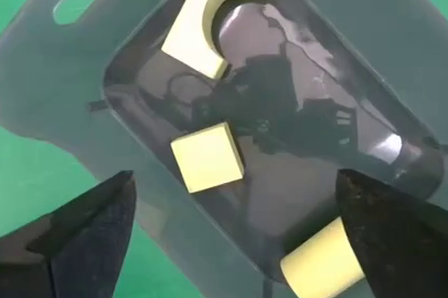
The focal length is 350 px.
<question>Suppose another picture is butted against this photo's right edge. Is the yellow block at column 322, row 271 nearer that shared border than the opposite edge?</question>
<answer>yes</answer>
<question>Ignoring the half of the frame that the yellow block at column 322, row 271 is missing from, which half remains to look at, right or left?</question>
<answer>right</answer>
